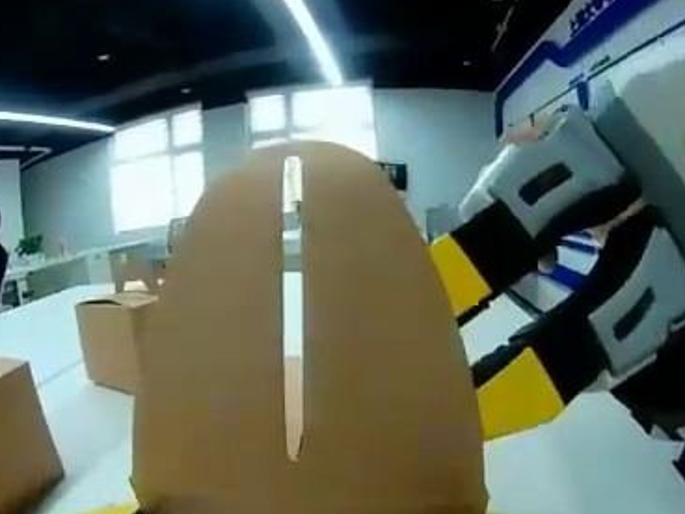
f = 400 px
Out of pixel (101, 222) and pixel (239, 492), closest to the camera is pixel (239, 492).
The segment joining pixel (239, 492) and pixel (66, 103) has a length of 513 centimetres.
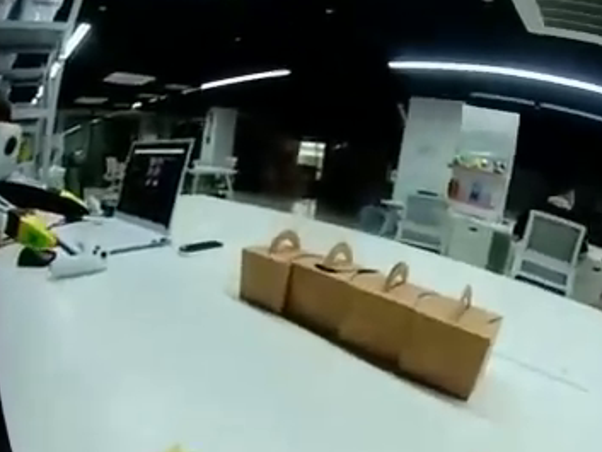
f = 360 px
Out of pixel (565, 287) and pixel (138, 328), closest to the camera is pixel (138, 328).
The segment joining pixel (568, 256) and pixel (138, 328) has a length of 265 centimetres.
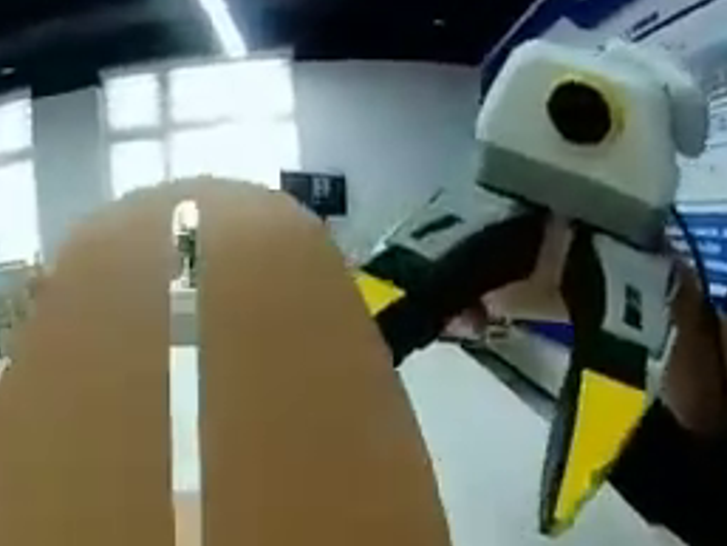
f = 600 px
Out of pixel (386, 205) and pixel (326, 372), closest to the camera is pixel (326, 372).
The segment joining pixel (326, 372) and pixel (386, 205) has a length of 482 centimetres.
